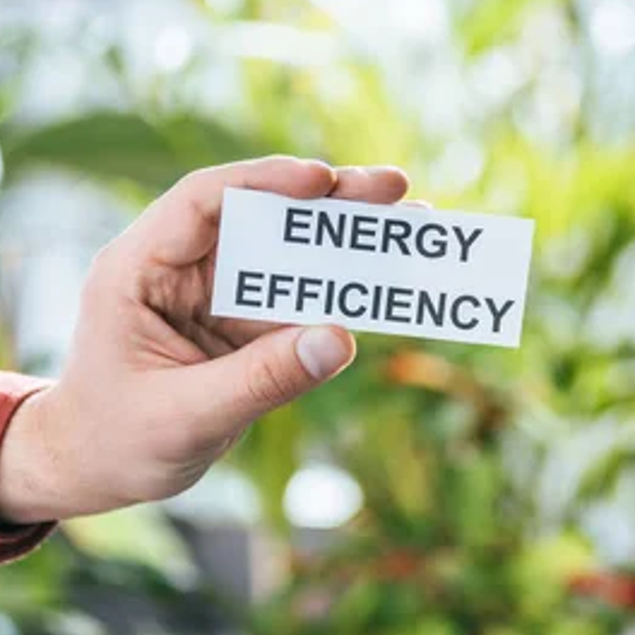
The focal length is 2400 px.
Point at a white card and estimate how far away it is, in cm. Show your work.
Pixel: (374, 268)
Endpoints: (220, 251), (527, 282)
Apparent span = √((527 - 220)² + (282 - 251)²) = 309 px
Actual span ≈ 9.8 cm
Depth = focal length · actual span / apparent span = 2400 · 9.8 / 309 = 76.1 cm
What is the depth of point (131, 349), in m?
0.798
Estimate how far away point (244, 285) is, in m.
0.761
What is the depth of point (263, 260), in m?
0.763
